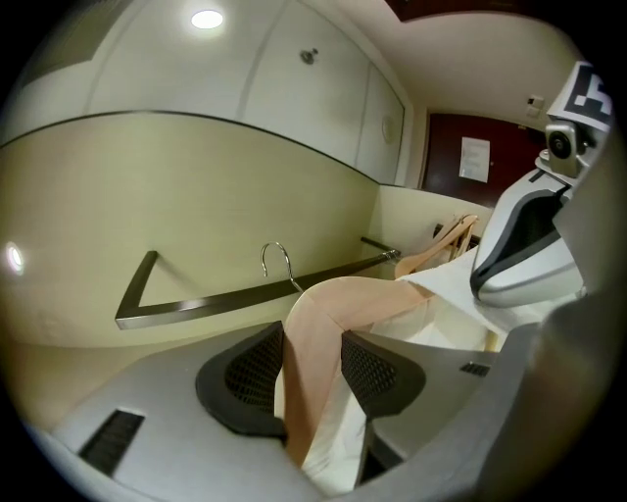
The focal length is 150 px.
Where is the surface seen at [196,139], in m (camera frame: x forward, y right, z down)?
(0.216, -0.241, -0.228)

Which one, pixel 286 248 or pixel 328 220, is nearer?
pixel 286 248

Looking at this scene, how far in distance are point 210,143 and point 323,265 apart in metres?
0.55

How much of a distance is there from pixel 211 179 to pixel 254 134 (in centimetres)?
14.7

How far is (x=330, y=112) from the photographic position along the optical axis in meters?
0.38

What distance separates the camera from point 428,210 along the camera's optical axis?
1.582 feet

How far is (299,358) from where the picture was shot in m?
0.09

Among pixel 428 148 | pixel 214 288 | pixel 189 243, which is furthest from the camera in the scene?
pixel 428 148

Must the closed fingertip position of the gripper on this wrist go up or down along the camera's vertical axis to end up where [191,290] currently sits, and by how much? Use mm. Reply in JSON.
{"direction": "down", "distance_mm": 53}

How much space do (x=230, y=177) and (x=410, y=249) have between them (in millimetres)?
668

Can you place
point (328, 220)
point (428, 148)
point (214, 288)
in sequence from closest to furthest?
1. point (214, 288)
2. point (328, 220)
3. point (428, 148)

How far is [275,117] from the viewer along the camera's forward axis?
298 millimetres

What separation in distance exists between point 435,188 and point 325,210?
96.7 centimetres

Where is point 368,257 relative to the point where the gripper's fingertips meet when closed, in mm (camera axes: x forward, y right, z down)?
(583, 264, -15)

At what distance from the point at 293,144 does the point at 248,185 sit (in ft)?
0.56

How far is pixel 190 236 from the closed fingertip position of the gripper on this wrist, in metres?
0.34

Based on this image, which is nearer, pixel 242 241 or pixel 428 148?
pixel 242 241

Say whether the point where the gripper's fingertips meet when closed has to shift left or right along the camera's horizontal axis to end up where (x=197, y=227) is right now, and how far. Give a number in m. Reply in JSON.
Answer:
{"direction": "left", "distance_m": 0.269}

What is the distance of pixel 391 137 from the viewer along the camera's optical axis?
63.4cm

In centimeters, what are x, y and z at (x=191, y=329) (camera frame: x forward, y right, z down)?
(32.9, -35.5, 23.6)

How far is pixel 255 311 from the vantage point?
46.2 centimetres

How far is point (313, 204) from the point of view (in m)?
0.47

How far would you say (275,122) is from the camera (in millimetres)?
304

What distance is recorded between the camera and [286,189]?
39.8 centimetres

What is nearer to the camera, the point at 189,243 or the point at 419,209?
the point at 189,243

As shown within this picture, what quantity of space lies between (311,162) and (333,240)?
0.31m

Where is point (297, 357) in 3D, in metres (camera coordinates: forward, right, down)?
(0.094, -0.011, 0.079)
